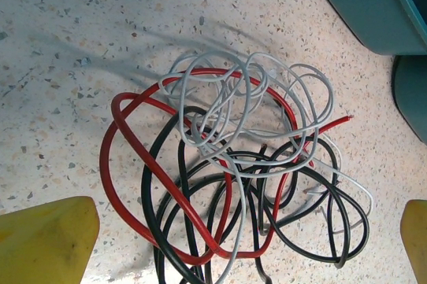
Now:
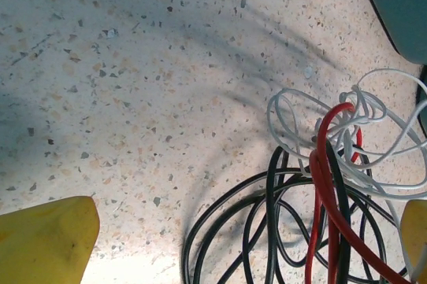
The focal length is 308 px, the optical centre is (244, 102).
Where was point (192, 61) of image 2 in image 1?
[159, 77]
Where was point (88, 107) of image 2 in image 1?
[71, 125]
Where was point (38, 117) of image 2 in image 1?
[28, 137]
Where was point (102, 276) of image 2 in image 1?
[98, 268]
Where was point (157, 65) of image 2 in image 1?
[128, 83]
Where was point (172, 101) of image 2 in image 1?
[144, 113]
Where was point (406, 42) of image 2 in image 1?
[368, 36]
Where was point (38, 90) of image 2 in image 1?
[27, 115]
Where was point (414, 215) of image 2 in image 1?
on the gripper
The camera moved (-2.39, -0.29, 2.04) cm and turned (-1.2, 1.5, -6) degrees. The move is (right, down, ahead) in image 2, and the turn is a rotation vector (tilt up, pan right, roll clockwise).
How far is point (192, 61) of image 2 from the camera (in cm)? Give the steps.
Same point in image 1: (159, 77)
Lens distortion: small
With the camera's turn undone = (159, 77) rotated by (1.2, -1.5, 6) degrees = (154, 61)
Shift in x = 154 - 192 = -38 px
Pixels from centre = 154 - 244 = -90 px
Depth = (focal length * move right - pixels from centre * move ahead) / shift = (308 * (-2.39) - (-90) * 2.04) / (-38) = (-736.12 - (-183.6)) / (-38) = -552.52 / (-38) = 14.5 cm
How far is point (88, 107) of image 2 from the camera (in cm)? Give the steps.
Same point in image 1: (71, 125)
Lens distortion: small
With the camera's turn undone = (71, 125) rotated by (1.2, -1.5, 6) degrees = (59, 100)
Shift in x = 59 - 88 = -29 px
Pixels from centre = 59 - 244 = -185 px
Depth = (focal length * move right - pixels from centre * move ahead) / shift = (308 * (-2.39) - (-185) * 2.04) / (-29) = (-736.12 - (-377.4)) / (-29) = -358.72 / (-29) = 12.4 cm
